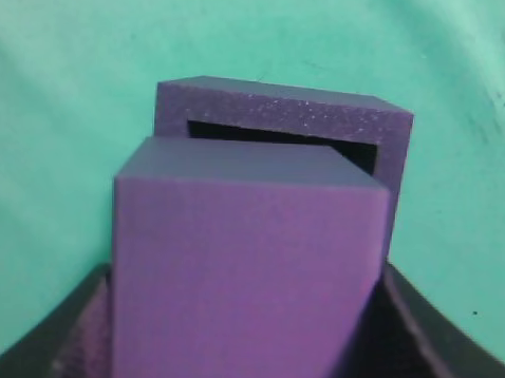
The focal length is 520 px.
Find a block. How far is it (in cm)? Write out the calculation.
Position in the image: (248, 243)
Opposite edges: (112, 281), (373, 287)
Span in the image = √((373 − 112)² + (287 − 281)²) = 261 px
Physical span ≈ 5.4 cm
Distance from the camera = focal length × physical span ÷ span in the image = 520 × 5.4 ÷ 261 = 10.8 cm
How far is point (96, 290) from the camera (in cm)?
10.3
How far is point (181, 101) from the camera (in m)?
0.16
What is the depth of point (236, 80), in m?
0.23
